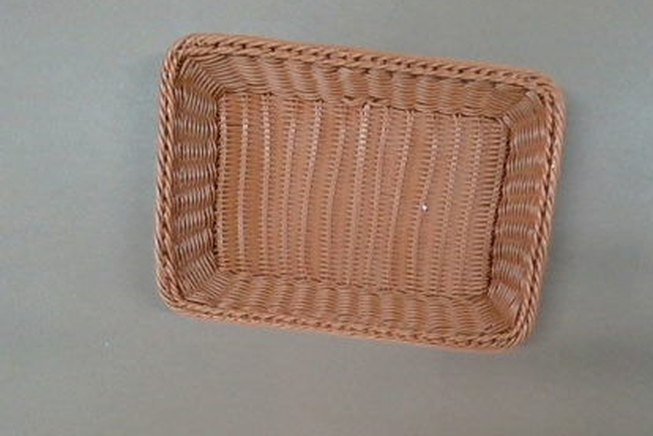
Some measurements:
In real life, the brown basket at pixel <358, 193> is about 345 mm long.
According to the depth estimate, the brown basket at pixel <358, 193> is 589 mm from the camera.
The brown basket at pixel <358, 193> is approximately 244 mm in width.
